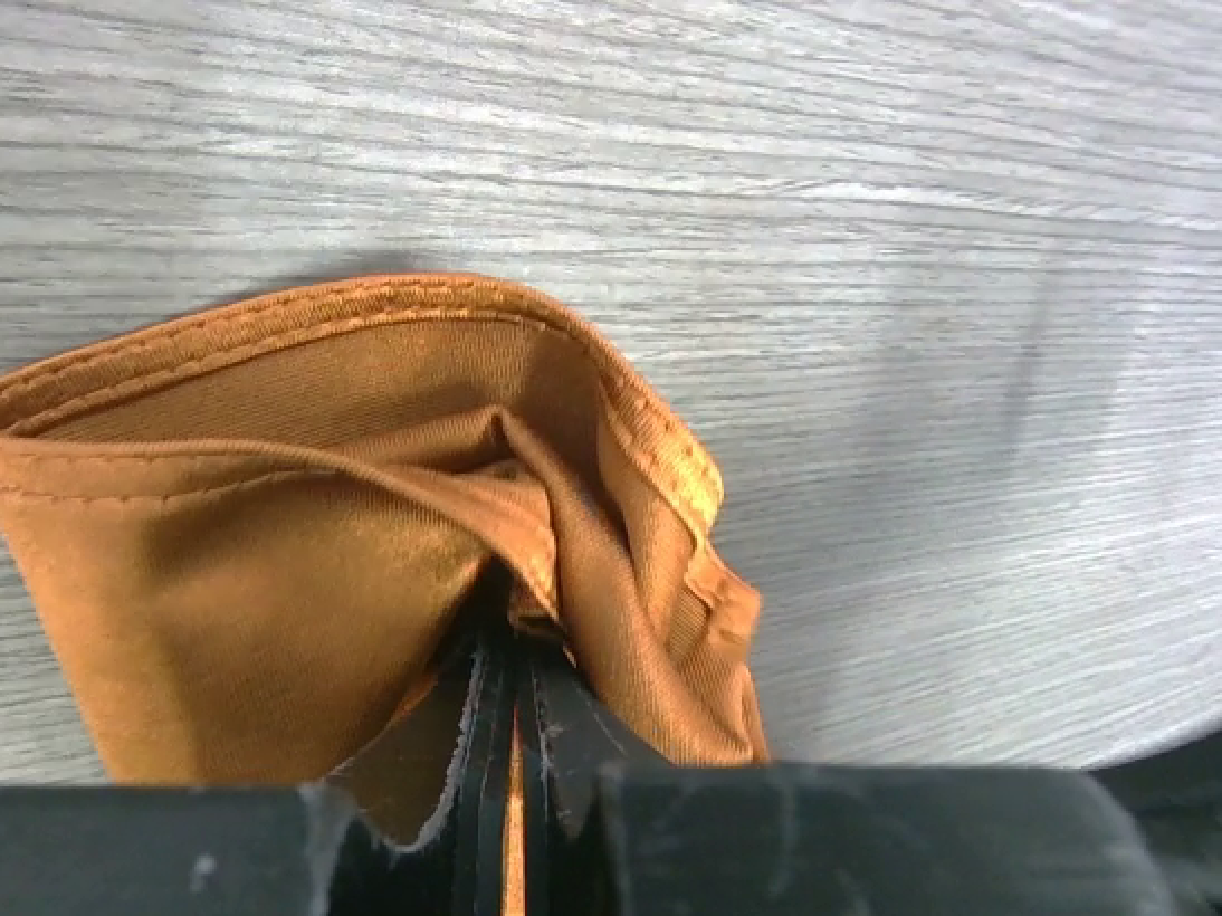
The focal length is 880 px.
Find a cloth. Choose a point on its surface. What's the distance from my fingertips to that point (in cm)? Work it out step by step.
Where the fingertips would meet: pixel (509, 648), depth ≈ 14.9 cm
Cloth: pixel (251, 501), depth ≈ 12.2 cm
Ahead = object depth - fingertip depth = 12.2 - 14.9 = -2.7 cm
Right of the fingertips ≈ -3.5 cm
Down from the fingertips ≈ -2.4 cm
Total distance = sqrt(ahead^2 + right^2 + down^2) = sqrt((-2.7)^2 + (-3.5)^2 + (-2.4)^2) = 5.0 cm
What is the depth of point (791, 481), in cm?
17.8
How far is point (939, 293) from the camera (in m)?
0.180
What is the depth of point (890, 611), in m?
0.210
